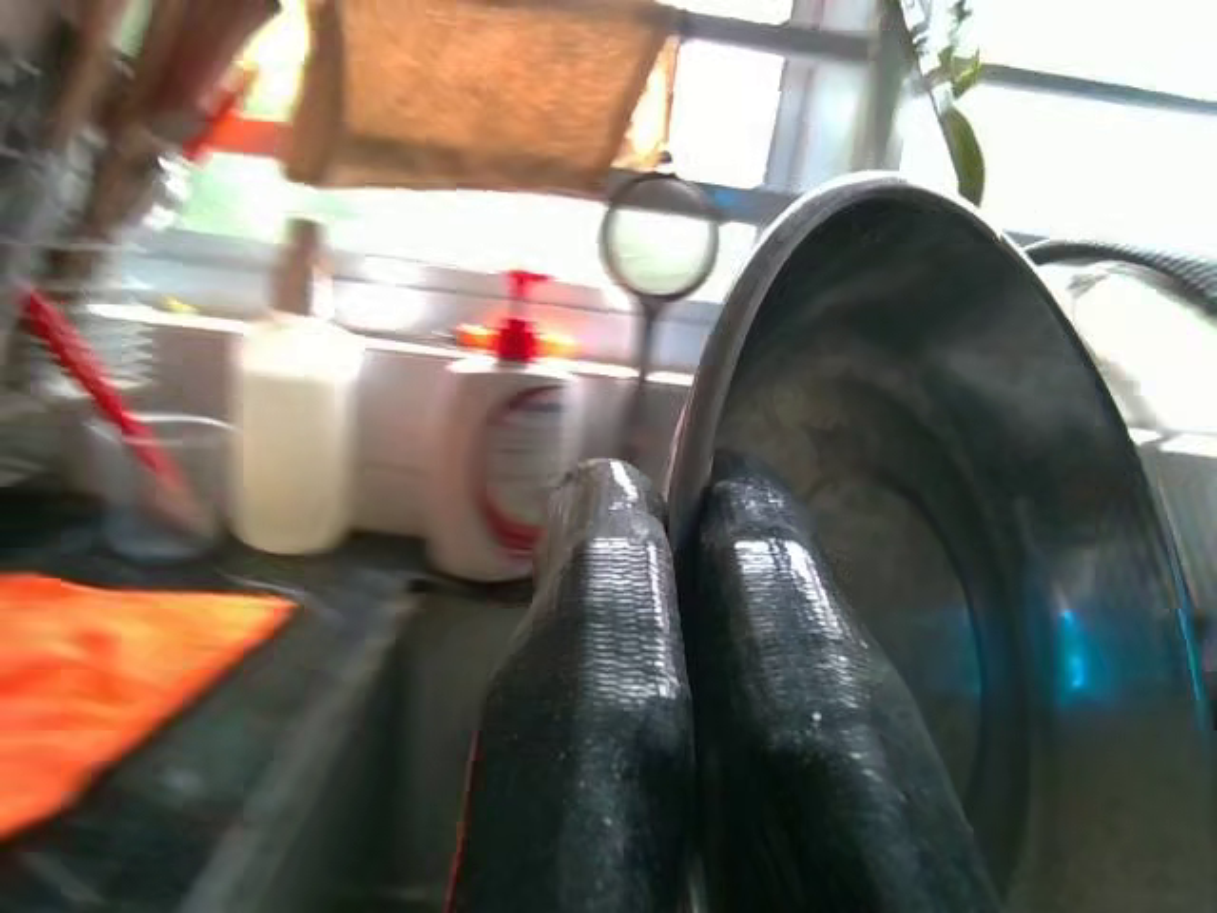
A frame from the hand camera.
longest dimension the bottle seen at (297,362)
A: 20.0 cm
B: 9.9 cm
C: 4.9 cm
A: 20.0 cm

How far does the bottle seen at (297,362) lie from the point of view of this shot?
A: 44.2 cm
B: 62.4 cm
A: 44.2 cm

